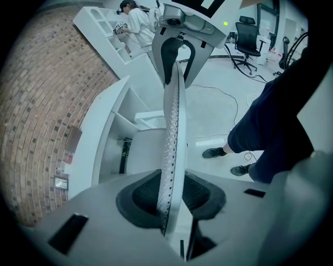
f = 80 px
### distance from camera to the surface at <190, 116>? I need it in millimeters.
The z-distance from the camera to the surface at <190, 116> is 1019 millimeters.

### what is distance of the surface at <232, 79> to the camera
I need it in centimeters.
The distance between the lens and the surface at <232, 79> is 102.4 centimeters.

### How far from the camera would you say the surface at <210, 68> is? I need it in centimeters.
The surface at <210, 68> has a depth from the camera of 130.8 centimeters.

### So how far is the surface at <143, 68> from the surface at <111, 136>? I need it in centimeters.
The Euclidean distance from the surface at <143, 68> to the surface at <111, 136> measures 105.4 centimeters.

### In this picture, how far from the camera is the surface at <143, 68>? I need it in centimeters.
The surface at <143, 68> has a depth from the camera of 94.7 centimeters.

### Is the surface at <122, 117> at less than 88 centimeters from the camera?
Yes

